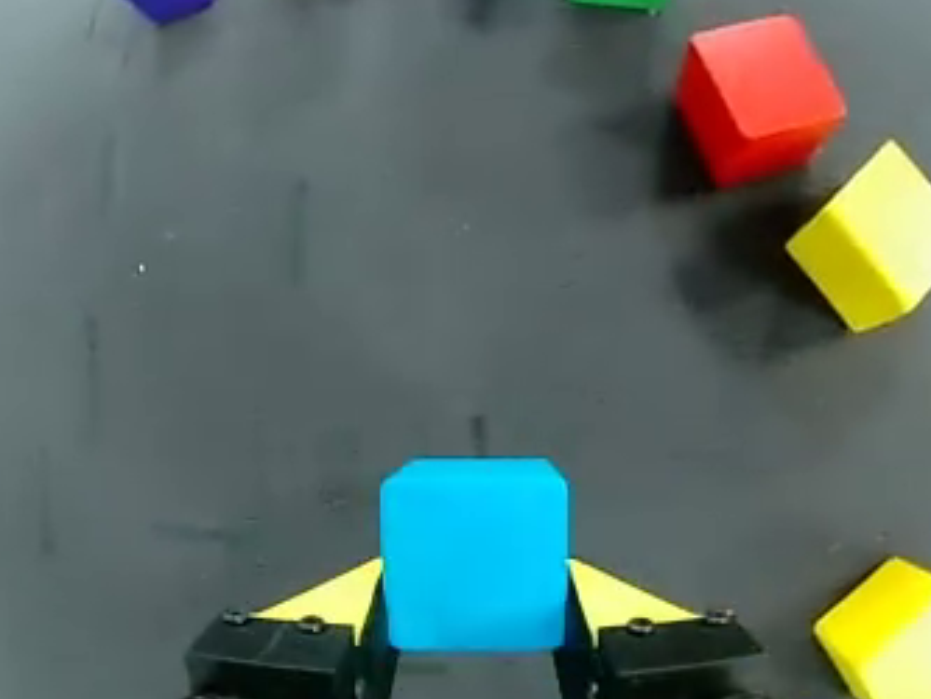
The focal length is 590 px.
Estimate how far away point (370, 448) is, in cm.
15.2
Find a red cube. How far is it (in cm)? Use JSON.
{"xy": [761, 102], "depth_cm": 11.4}
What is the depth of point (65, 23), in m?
0.207
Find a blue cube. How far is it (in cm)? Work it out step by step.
Pixel: (476, 529)
Opposite edges: (381, 555), (568, 555)
Size in the image = 568 - 381 = 187 px
Real size ≈ 3.1 cm
Depth = focal length · real size / size in the image = 590 · 3.1 / 187 = 9.8 cm
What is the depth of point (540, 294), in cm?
14.9
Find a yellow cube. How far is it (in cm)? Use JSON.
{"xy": [879, 247], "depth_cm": 10.5}
